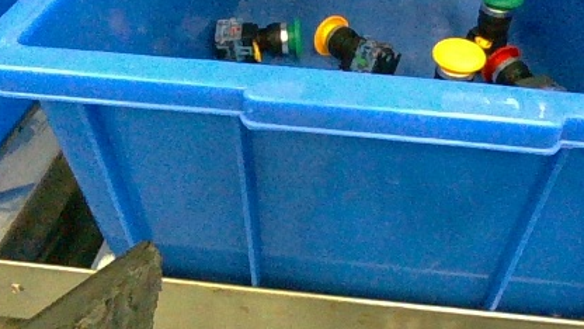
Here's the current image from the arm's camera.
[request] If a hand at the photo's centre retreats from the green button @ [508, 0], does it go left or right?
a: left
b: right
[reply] a: left
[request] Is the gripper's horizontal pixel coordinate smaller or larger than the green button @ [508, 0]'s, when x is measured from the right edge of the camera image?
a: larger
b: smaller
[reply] a: larger
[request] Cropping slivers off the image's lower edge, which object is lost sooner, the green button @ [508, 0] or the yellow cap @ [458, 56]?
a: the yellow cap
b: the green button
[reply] a: the yellow cap
